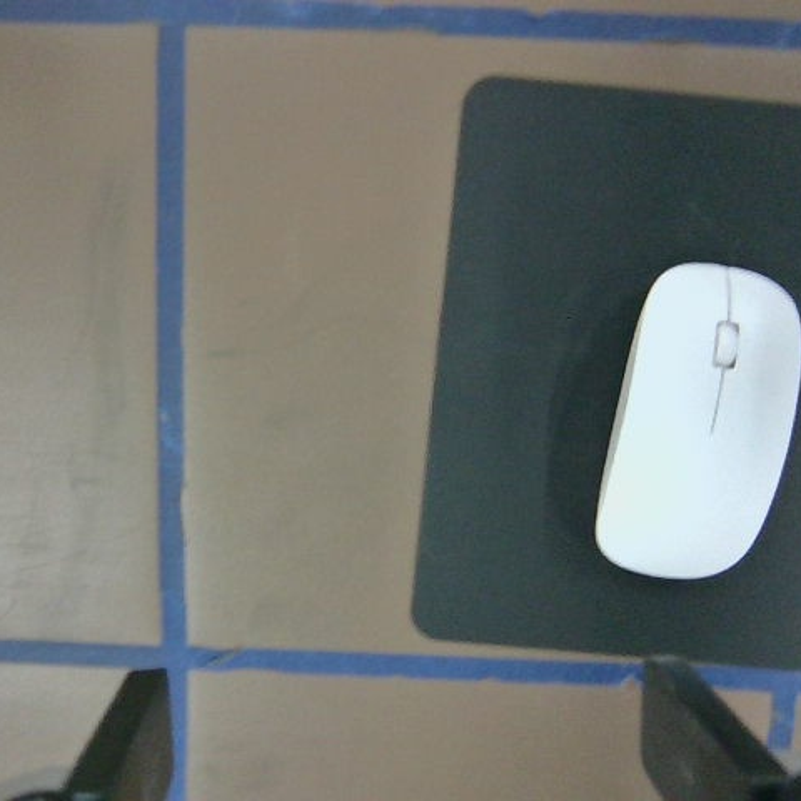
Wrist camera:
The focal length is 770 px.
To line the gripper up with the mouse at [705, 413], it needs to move 11.0 cm to the right.
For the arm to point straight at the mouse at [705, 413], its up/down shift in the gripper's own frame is 4.5 cm up.
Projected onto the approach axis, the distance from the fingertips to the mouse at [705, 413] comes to 10.6 cm.
